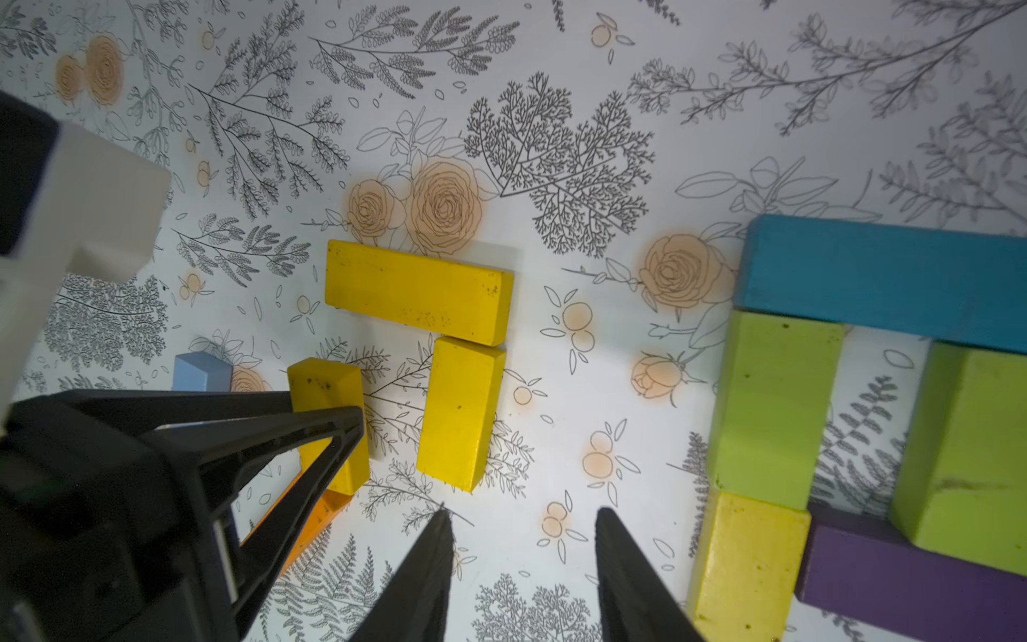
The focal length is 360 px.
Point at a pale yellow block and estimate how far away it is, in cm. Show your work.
Position in the image: (465, 364)
Opposite edges: (446, 482), (471, 342)
Span in the image = √((471 − 446)² + (482 − 342)²) = 142 px
Real span ≈ 6.1 cm
Depth = focal length × real span / span in the image = 360 × 6.1 / 142 = 15.5 cm
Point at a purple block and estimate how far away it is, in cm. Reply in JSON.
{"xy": [928, 596], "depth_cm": 11.2}
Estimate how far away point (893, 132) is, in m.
0.12
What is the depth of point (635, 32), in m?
0.14
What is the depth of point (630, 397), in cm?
14.9
